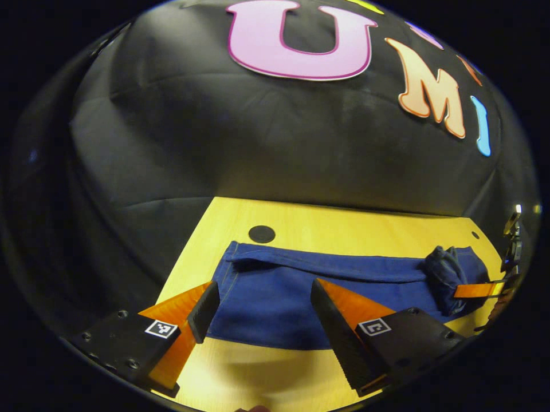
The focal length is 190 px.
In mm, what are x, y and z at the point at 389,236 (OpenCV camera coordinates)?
(185, 54, 250)

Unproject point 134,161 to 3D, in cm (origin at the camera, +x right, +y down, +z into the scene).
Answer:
(-23.4, -8.7, 23.2)

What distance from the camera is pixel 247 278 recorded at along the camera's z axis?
17.3 centimetres

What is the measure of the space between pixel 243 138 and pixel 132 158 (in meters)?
0.197

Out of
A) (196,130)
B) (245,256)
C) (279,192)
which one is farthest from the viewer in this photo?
(279,192)

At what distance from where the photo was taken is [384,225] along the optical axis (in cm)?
27.3

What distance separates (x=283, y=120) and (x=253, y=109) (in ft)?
0.130

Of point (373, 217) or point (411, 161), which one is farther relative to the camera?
point (373, 217)

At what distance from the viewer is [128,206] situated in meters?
0.275

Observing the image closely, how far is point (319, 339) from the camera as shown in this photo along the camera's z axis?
12.0cm

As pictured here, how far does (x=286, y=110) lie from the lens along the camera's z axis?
0.191 m

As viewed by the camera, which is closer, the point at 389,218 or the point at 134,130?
the point at 134,130

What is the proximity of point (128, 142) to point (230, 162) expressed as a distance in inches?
7.32

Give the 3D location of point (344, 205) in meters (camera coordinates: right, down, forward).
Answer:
(0.116, -0.001, 0.293)

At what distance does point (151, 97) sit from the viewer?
0.169m

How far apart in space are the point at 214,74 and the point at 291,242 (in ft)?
0.867

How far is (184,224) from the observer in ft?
0.976

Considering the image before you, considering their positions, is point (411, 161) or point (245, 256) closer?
point (245, 256)

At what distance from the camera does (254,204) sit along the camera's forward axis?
296mm

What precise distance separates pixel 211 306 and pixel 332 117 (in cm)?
25.0

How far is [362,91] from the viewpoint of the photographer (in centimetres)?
15.9

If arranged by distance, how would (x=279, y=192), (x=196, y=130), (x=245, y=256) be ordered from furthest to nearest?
(x=279, y=192), (x=196, y=130), (x=245, y=256)

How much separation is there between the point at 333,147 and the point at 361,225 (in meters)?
0.144
